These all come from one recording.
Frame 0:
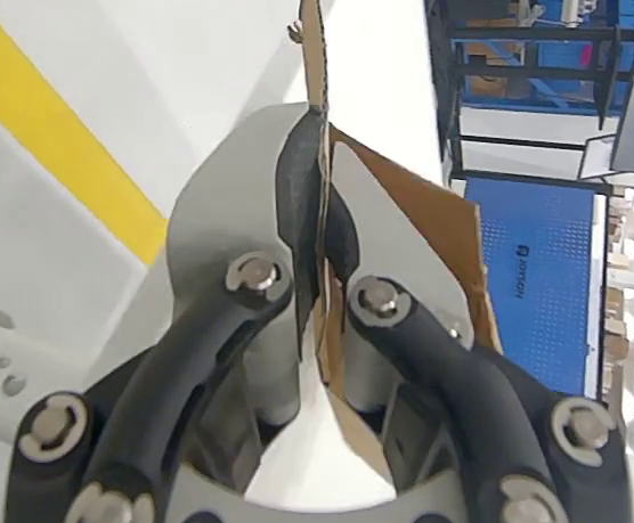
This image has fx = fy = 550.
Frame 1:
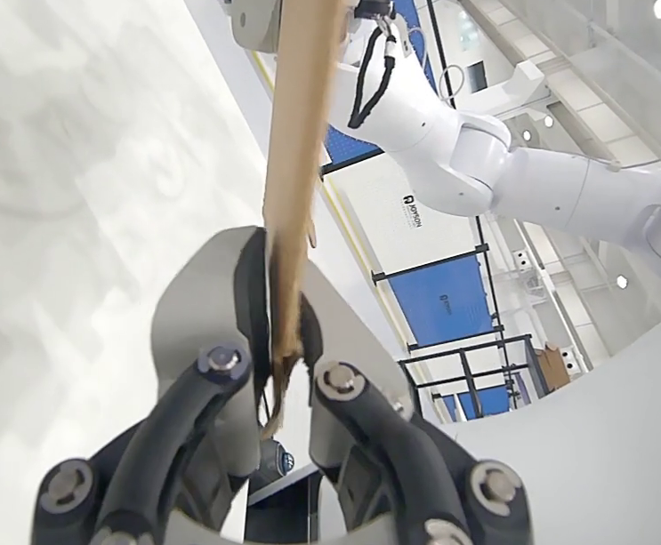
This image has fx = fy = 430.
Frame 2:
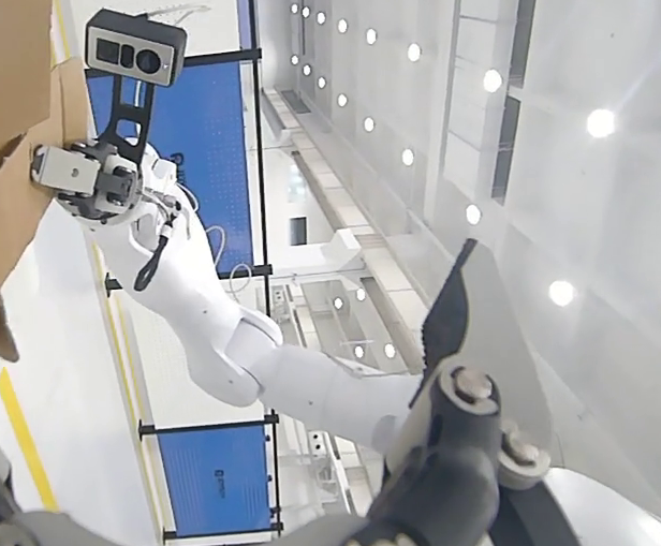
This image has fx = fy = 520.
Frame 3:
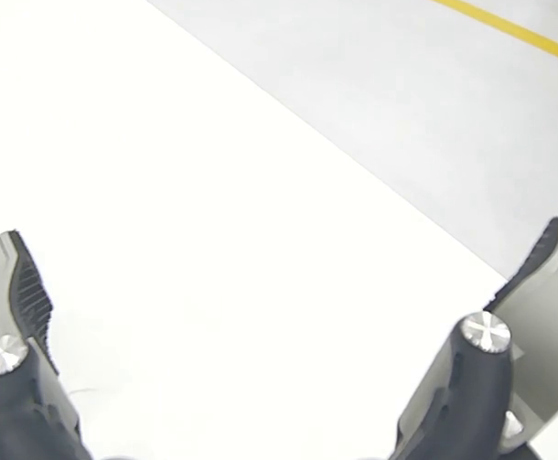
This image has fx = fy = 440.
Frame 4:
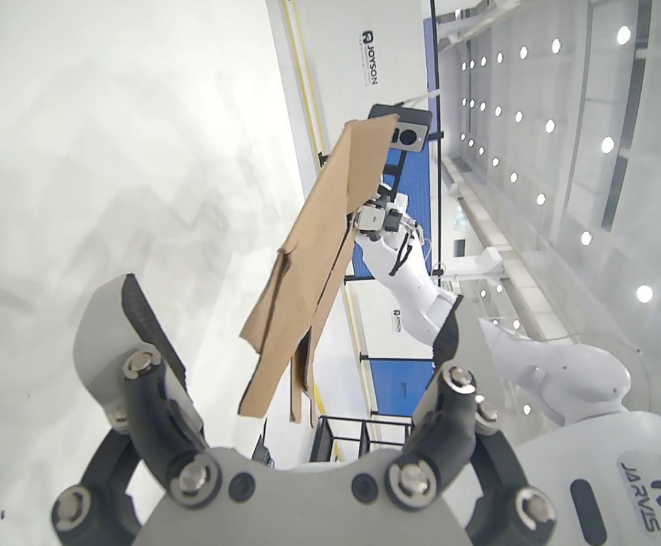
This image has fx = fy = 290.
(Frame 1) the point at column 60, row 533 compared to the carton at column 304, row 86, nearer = point at column 60, row 533
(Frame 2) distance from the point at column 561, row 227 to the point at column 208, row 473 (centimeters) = 357.4
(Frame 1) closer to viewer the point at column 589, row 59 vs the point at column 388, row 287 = point at column 388, row 287
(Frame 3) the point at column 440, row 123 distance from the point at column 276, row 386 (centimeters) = 124.9
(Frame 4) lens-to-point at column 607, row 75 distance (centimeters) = 367.5
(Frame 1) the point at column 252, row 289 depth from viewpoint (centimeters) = 11.0
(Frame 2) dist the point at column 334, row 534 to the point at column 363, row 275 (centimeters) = 678.4
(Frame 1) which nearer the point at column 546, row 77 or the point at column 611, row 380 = point at column 611, row 380
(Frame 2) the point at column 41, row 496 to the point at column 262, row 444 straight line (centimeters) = 203.8
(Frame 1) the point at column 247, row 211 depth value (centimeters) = 54.9
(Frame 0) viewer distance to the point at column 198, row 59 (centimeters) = 111.0
